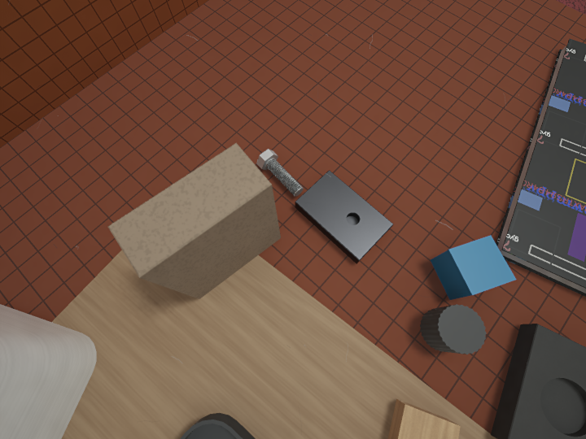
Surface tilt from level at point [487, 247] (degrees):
0°
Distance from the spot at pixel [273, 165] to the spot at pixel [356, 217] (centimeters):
8 centimetres
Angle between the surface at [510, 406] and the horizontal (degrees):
90°
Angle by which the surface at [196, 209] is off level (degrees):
0°
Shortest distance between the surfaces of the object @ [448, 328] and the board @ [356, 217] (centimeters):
6 centimetres
